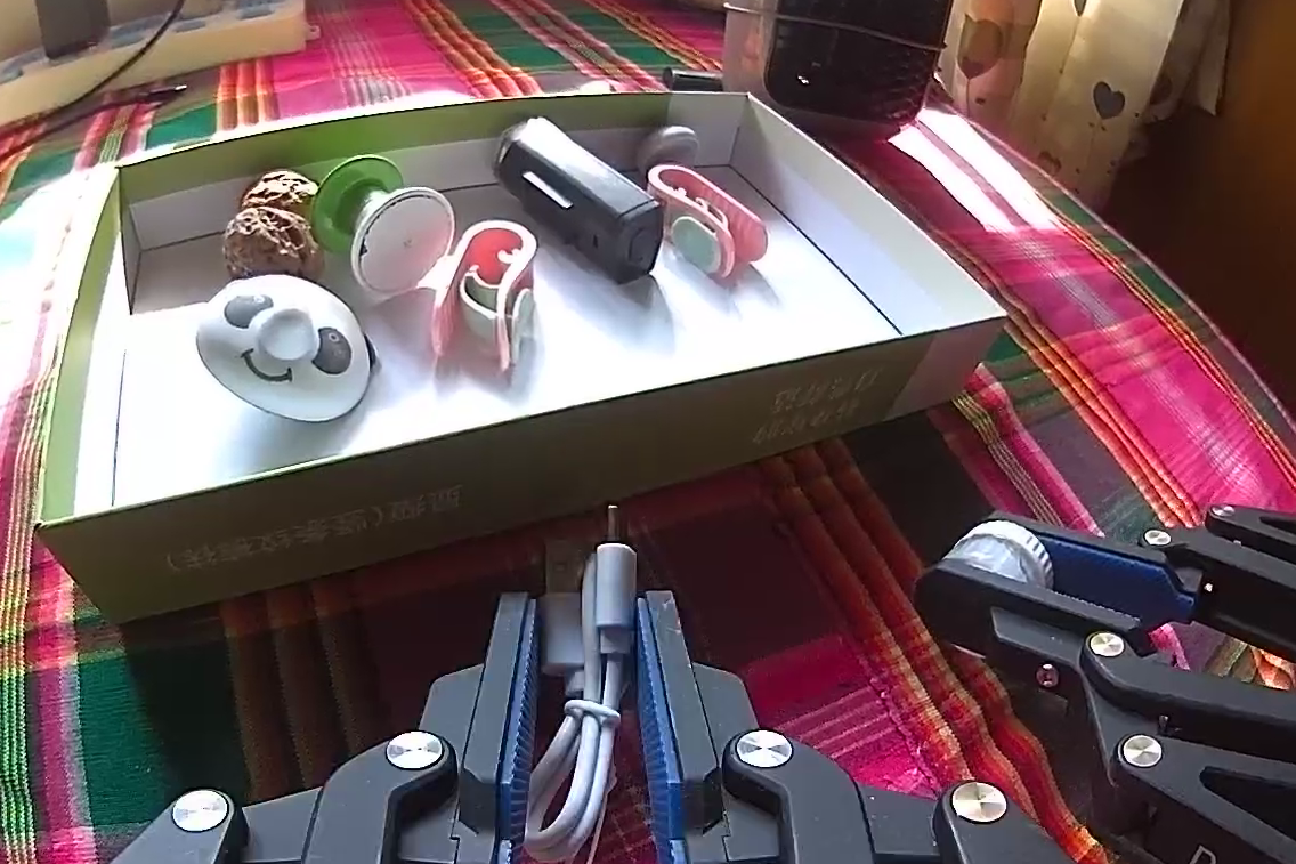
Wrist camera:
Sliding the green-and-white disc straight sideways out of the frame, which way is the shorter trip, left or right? Left.
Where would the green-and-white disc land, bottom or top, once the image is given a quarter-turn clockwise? Top.
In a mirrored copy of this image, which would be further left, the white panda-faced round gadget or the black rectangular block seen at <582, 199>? The black rectangular block.
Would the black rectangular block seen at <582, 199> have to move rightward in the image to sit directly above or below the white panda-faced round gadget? No.
